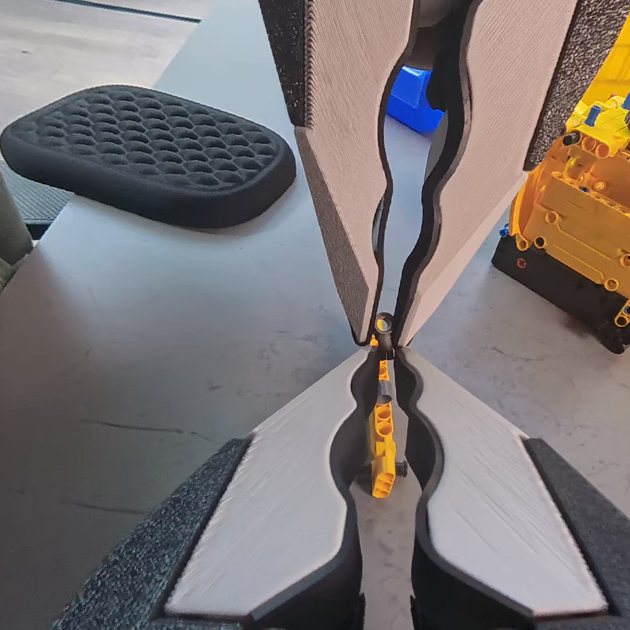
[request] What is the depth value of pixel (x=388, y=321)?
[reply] 15.2 centimetres
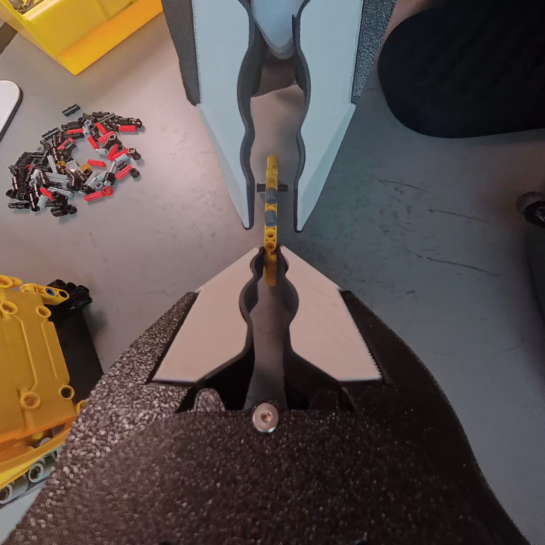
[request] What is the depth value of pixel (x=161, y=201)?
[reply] 18.9 centimetres
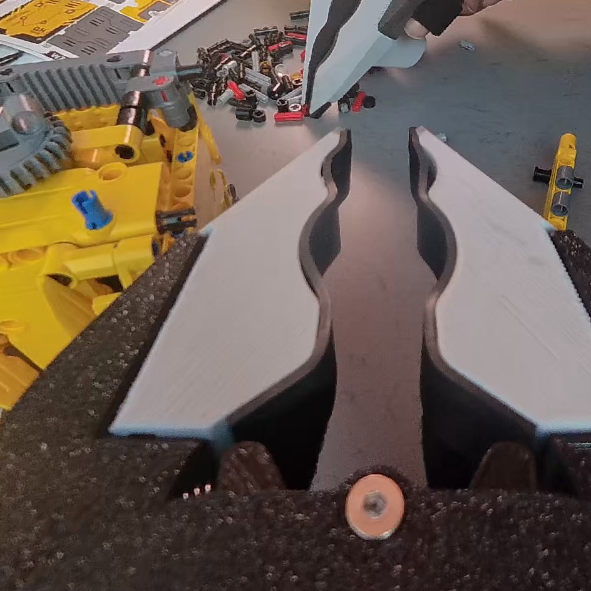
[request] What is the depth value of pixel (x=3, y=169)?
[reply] 12.6 centimetres
